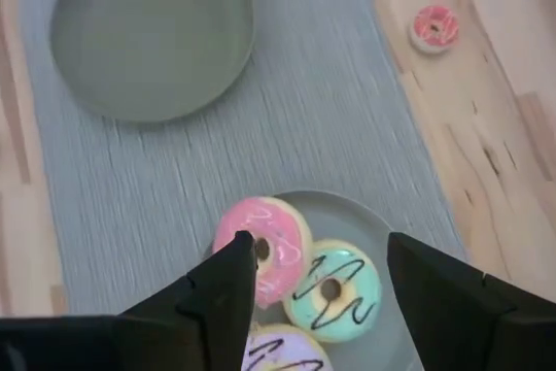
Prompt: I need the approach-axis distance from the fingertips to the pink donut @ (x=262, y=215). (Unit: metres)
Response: 0.136 metres

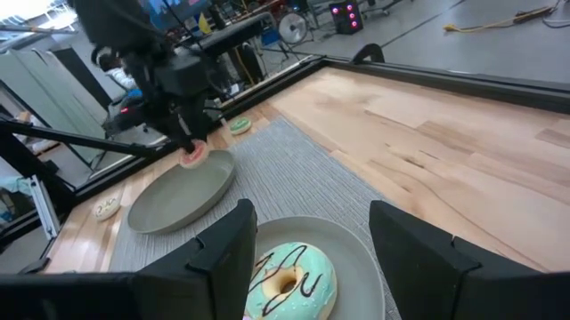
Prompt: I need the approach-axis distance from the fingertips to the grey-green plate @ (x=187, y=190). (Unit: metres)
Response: 0.347 metres

